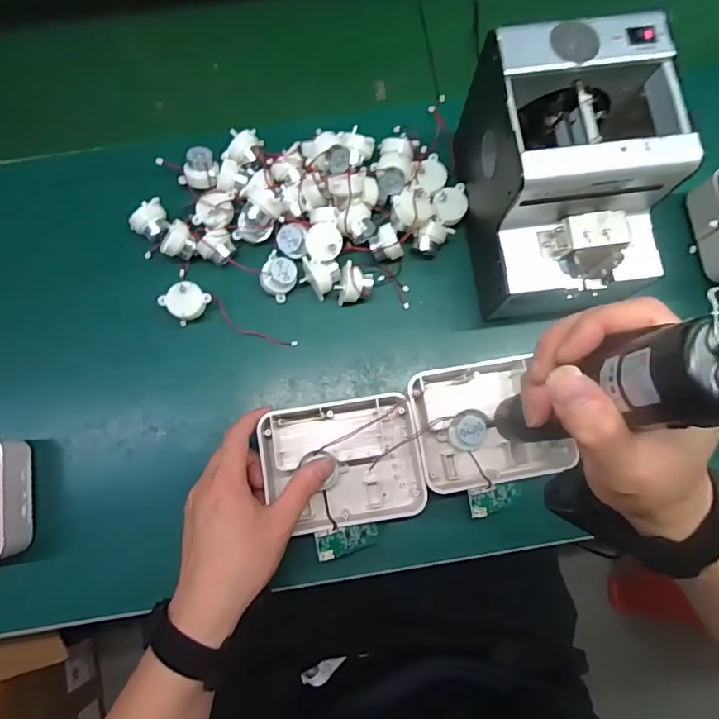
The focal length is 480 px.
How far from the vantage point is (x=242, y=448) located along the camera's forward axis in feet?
1.228

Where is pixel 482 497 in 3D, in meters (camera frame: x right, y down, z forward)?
(0.099, 0.110, 0.388)

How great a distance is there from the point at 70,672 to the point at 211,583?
848 millimetres

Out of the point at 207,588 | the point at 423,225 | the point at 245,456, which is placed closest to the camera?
the point at 207,588

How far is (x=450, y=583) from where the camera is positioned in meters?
0.476

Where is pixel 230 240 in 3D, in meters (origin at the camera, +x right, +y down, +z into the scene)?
(-0.120, -0.110, 0.449)

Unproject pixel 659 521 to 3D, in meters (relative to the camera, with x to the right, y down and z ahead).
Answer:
(0.153, 0.083, 0.247)

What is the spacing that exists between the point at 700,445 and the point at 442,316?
10.04 inches

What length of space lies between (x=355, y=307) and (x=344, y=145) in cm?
14.9

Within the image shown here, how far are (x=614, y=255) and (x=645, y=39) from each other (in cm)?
14.9

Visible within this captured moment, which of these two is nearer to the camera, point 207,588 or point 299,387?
point 207,588

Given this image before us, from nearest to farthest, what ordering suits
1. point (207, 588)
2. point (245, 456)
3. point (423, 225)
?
point (207, 588), point (245, 456), point (423, 225)

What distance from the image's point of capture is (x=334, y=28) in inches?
30.08

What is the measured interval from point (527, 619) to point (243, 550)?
0.992 feet

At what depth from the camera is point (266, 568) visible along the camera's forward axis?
1.126 ft

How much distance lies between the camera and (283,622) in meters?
0.411

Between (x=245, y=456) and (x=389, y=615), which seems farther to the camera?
(x=389, y=615)

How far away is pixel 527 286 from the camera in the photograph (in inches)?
14.85

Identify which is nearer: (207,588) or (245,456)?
(207,588)

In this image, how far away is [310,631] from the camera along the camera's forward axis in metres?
0.428

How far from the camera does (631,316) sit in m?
0.217

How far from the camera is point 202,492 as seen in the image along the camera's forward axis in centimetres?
35.9

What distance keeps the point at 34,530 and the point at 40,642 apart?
0.734 m
